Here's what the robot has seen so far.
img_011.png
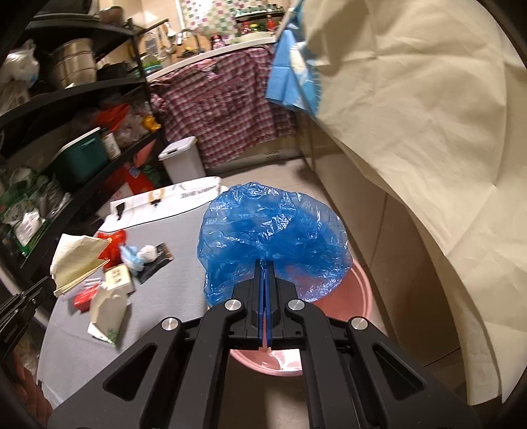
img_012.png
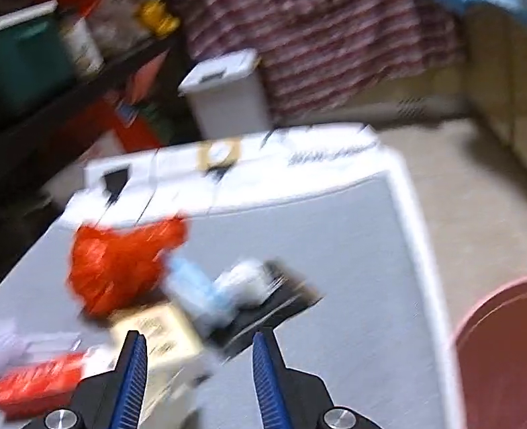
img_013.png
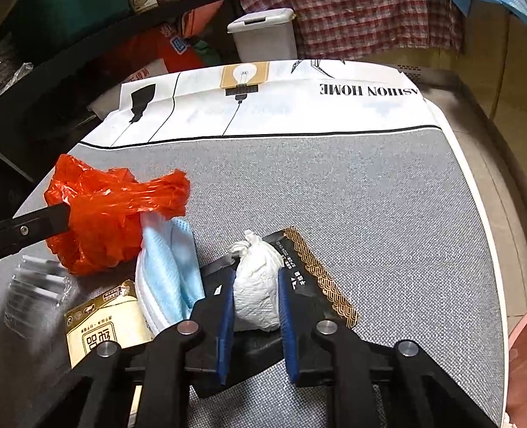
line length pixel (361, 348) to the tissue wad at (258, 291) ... 5.5 cm
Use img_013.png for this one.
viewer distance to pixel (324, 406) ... 9.2 cm
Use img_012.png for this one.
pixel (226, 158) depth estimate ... 52.4 cm
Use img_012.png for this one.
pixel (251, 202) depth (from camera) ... 45.5 cm
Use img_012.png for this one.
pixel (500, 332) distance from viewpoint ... 31.5 cm
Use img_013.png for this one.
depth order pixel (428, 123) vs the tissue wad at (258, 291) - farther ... pixel (428, 123)
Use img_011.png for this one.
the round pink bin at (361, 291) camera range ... 27.8 cm
